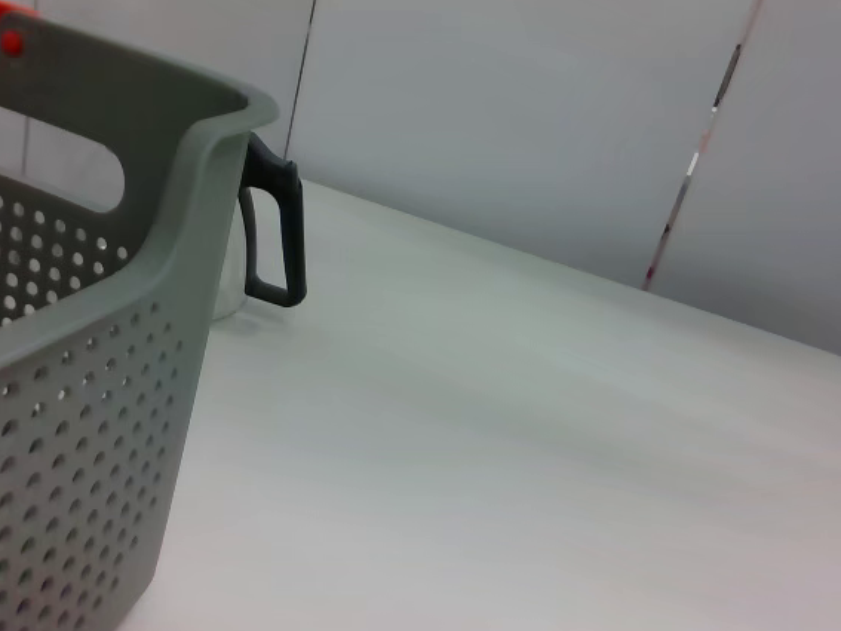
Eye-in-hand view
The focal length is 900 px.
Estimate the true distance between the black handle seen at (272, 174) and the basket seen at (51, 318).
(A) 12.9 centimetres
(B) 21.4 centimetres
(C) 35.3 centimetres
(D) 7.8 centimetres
C
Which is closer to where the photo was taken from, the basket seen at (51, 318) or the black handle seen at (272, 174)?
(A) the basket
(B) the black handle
A
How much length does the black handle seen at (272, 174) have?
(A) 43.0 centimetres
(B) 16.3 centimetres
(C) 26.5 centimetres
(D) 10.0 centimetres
D
